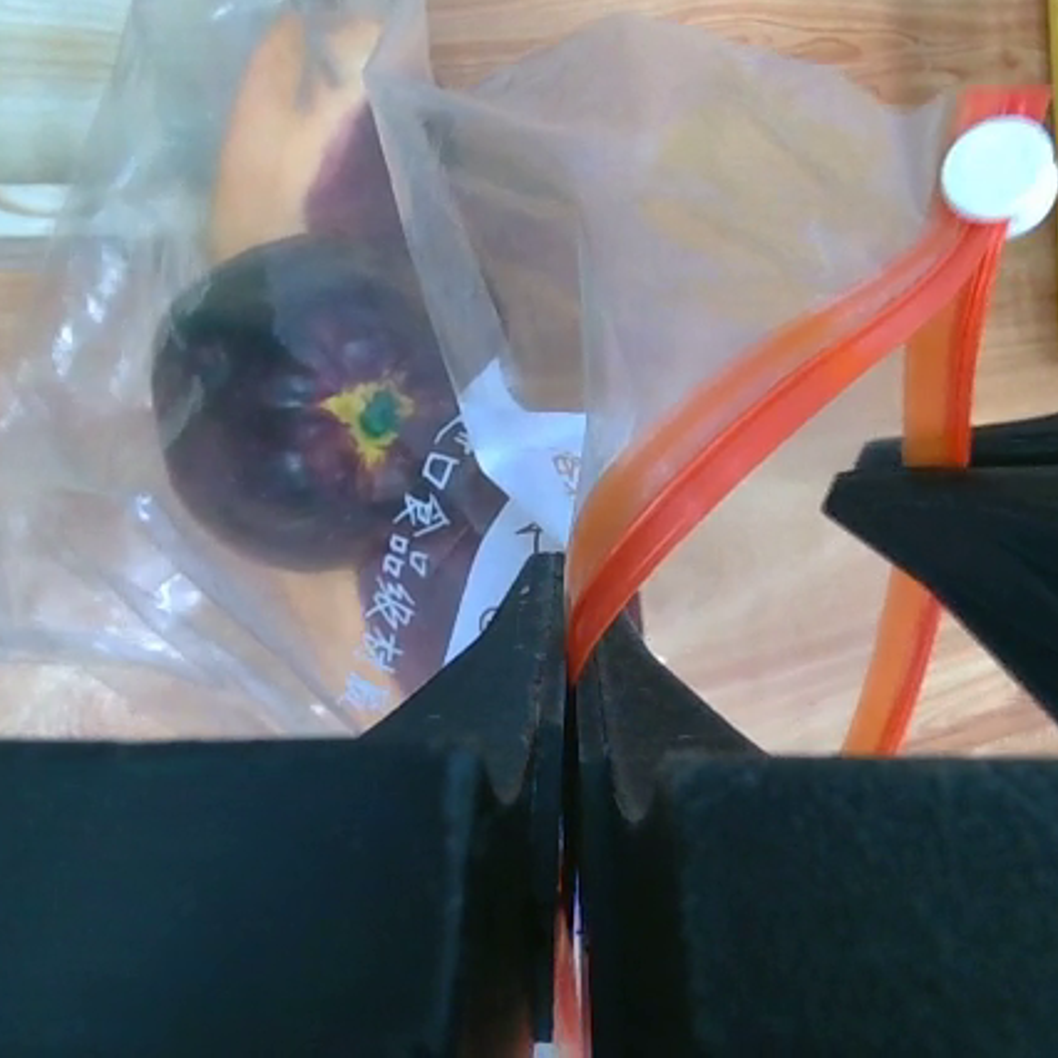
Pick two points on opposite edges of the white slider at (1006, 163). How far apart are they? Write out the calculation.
Real span ~ 1.6 cm
Edge pixels: (978, 221), (1029, 119)
Span in pixels = sqrt((1029 - 978)**2 + (221 - 119)**2) = 114 px
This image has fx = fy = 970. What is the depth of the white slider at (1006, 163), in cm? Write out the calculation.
Distance from the camera = focal length * real span / span in pixels = 970 * 1.6 / 114 = 13.6 cm
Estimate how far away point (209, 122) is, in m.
0.33
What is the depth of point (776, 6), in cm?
40.6
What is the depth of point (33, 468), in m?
0.32
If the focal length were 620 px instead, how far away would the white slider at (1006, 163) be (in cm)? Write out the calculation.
Distance from the camera = focal length * real span / span in pixels = 620 * 1.6 / 114 = 8.7 cm
